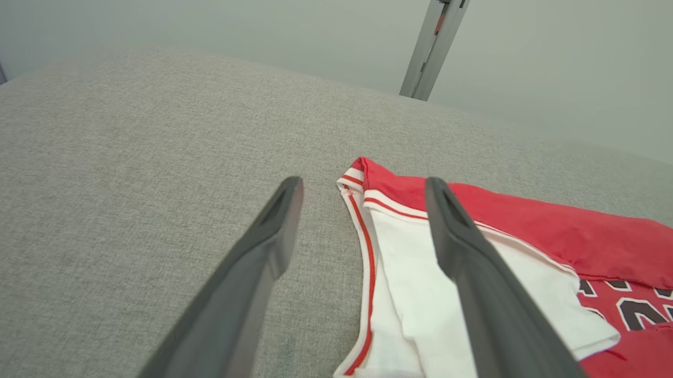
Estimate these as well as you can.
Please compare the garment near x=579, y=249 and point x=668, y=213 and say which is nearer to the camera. The garment near x=579, y=249
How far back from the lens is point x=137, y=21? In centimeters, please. 63.6 cm
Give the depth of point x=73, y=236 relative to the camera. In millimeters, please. 186 mm
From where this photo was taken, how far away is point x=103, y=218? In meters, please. 0.197 m
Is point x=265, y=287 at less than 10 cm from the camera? Yes
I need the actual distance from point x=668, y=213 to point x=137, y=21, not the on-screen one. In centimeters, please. 96.2 cm
